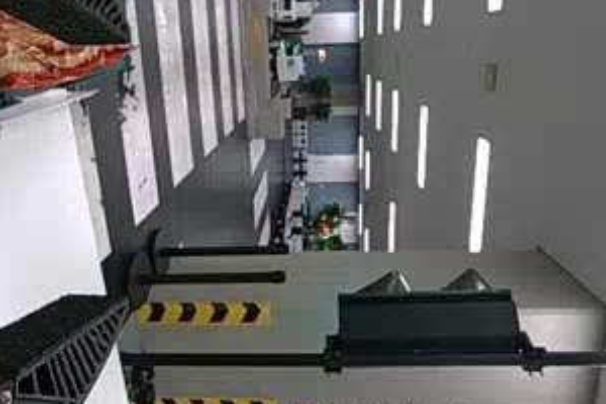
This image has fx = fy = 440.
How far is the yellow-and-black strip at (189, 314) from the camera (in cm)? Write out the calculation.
True size ≈ 77.8 cm
Opposite edges: (138, 314), (269, 314)
Apparent size = 269 - 138 = 131 px
Distance from the camera = focal length × true size / apparent size = 440 × 77.8 / 131 = 261.3 cm
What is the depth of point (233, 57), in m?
5.699
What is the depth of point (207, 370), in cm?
266.1
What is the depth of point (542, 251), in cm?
312.4
